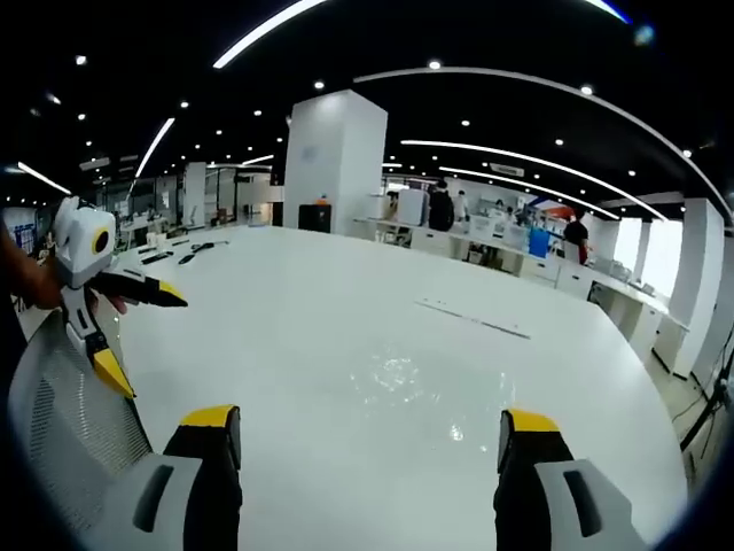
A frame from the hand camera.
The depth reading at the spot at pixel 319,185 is 2.59 m.
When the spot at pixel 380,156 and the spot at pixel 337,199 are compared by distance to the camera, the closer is the spot at pixel 337,199.
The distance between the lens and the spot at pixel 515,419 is 0.08 m.
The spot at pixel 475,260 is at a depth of 4.27 m.
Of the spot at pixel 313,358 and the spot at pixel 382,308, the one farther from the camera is the spot at pixel 382,308.
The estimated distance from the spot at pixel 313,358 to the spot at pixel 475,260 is 4.53 m.
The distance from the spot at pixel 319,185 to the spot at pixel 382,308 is 2.51 m.
